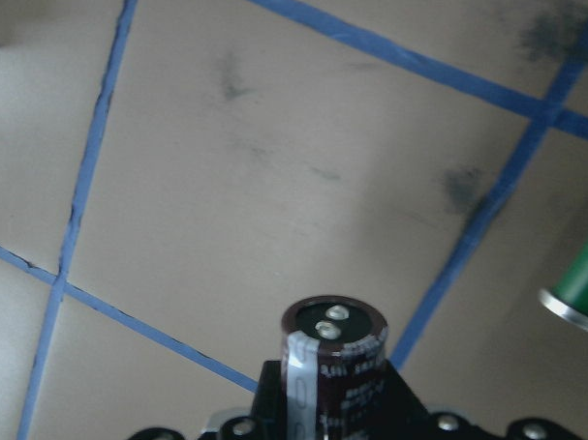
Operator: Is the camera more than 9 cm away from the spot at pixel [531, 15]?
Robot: Yes
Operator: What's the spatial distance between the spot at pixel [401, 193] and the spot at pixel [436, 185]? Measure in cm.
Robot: 2.0
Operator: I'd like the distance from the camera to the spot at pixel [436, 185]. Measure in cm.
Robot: 25.4
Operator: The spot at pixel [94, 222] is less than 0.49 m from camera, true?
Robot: Yes
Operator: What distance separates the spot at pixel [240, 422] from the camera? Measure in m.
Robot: 0.114
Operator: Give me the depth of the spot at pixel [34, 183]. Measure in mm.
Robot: 320
